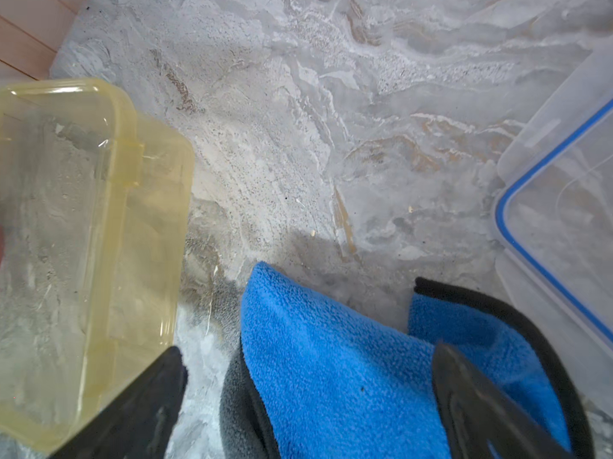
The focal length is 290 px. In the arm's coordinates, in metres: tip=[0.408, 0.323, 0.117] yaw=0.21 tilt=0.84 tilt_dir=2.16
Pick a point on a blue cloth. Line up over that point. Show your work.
Blue cloth: at (341, 374)
Where the gripper would land: (355, 340)
Offset right in the image ≈ -0.009 m
Offset up in the image ≈ -0.015 m
Image right, in the arm's axes = (cos(yaw), sin(yaw)) = (cos(0.21), sin(0.21)) = (0.978, 0.208)
Image up, in the arm's axes = (-sin(yaw), cos(yaw)) = (-0.208, 0.978)
Move = offset right × image right + offset up × image up = -0.009 × (0.978, 0.208) + (-0.015) × (-0.208, 0.978) = (-0.006, -0.017) m
New position = tip + move = (0.408, 0.323) + (-0.006, -0.017) = (0.402, 0.306) m
Length of the move = √((-0.006)² + (-0.017)²) = 0.018 m
Lined up before moving (within 0.02 m)? 0.018 < 0.02, so yes
